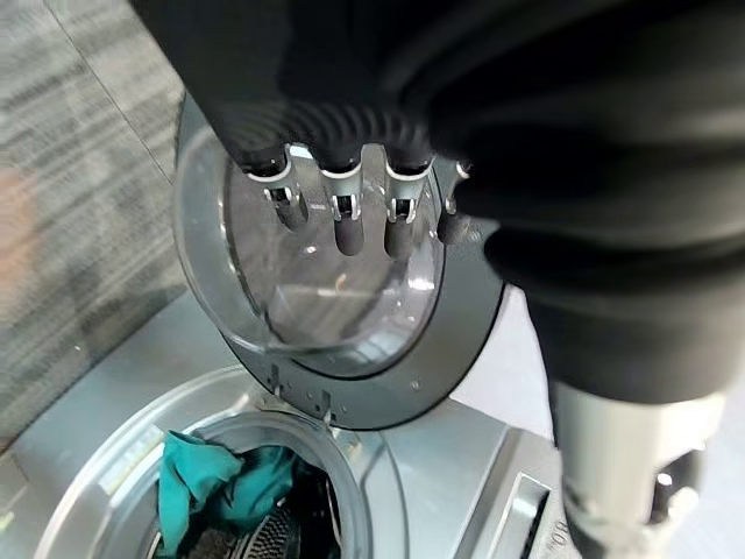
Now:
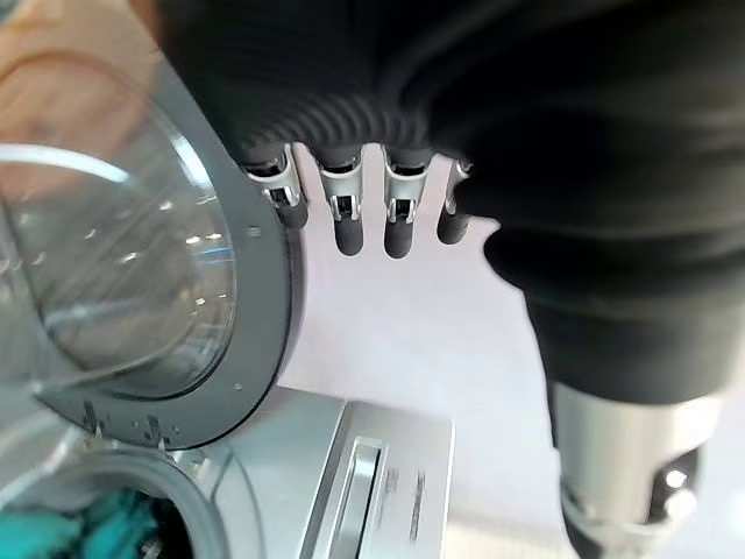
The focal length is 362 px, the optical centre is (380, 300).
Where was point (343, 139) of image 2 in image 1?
on the gripper
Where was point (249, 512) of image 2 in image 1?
[397, 511]
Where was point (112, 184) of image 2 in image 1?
hidden
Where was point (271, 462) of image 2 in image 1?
[423, 468]
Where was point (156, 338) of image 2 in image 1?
[349, 323]
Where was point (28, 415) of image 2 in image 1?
[224, 362]
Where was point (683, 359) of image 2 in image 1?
on the gripper
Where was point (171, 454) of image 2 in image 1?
[332, 430]
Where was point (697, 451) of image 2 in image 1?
on the gripper
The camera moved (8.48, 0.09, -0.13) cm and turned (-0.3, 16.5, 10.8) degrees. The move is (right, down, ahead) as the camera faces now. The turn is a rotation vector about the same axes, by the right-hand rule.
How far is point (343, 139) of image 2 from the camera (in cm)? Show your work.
In image 1: it moves with the camera, so can't triangulate
Depth ≈ 8.6 cm
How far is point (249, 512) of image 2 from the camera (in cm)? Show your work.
In image 1: (397, 511)
Lens distortion: small
Without the rotation = (397, 511) rotated by (0.3, -16.5, -10.8) degrees = (332, 514)
Shift in x = 332 − 249 = 83 px
Pixels from centre = 332 − 380 = -48 px
Depth = (focal length × move right − pixels from centre × move ahead) / shift = (362 × 8.48 − (-48) × (-0.13)) / 83 = (3069.76 − 6.24) / 83 = 3063.52 / 83 = 36.9 cm
